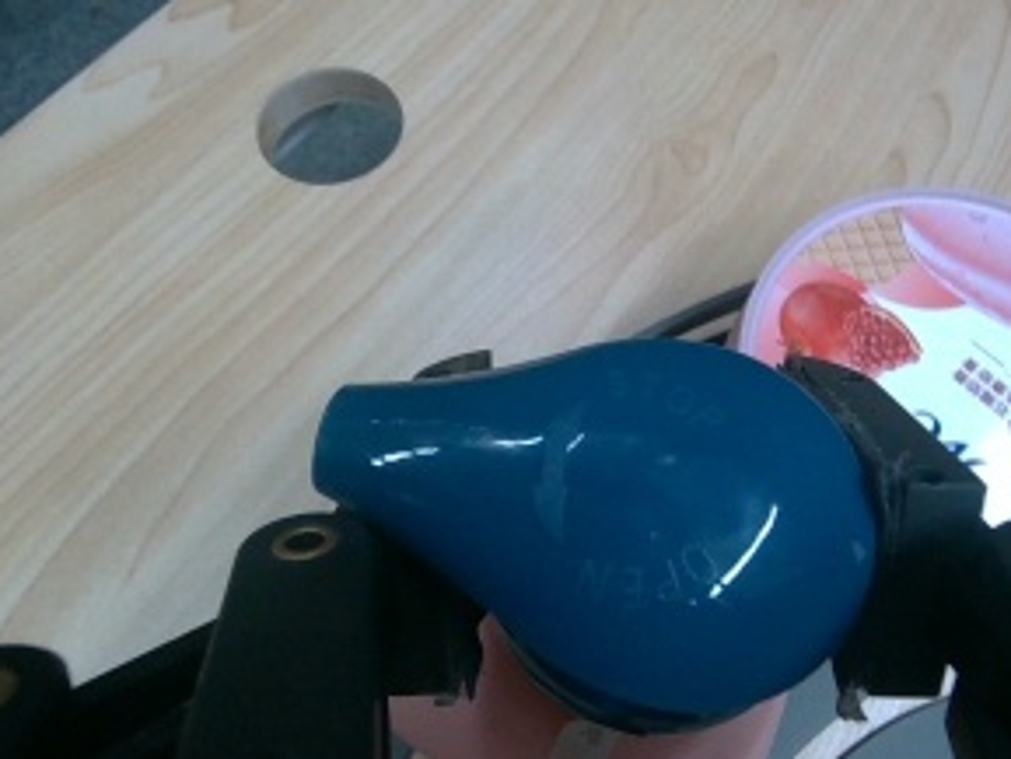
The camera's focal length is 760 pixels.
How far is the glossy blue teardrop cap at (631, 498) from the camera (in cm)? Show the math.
Real span ~ 4.6 cm
Edges: (482, 375), (825, 658)
Span in pixels = sqrt((825 - 482)**2 + (658 - 375)**2) = 445 px
Distance from the camera = focal length * real span / span in pixels = 760 * 4.6 / 445 = 7.9 cm
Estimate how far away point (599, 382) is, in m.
0.080
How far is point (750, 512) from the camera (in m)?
0.073
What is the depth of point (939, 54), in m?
0.285
